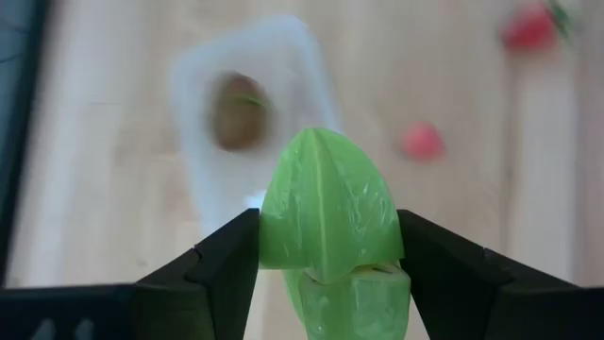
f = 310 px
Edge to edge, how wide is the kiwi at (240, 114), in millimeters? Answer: Roughly 45 millimeters.
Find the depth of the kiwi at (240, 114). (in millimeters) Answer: Roughly 245 millimeters.
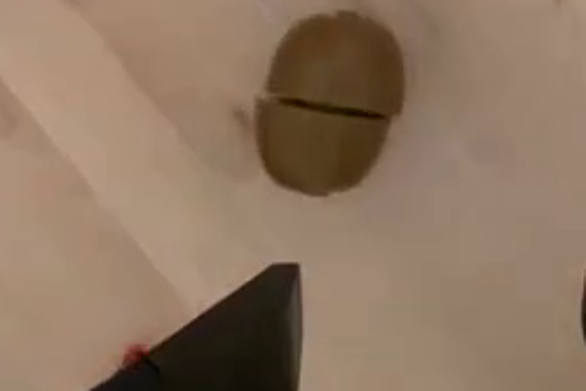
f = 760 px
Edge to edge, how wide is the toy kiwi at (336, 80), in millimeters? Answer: Roughly 45 millimeters.
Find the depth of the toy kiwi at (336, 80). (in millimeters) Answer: Roughly 252 millimeters.
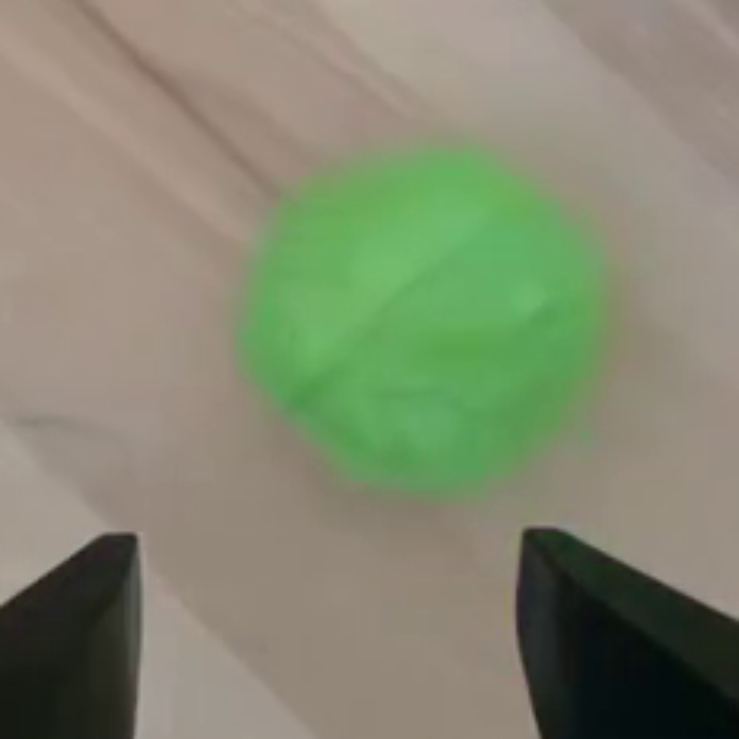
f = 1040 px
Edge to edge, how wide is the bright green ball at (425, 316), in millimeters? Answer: Roughly 47 millimeters.
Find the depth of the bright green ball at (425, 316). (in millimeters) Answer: Roughly 131 millimeters.
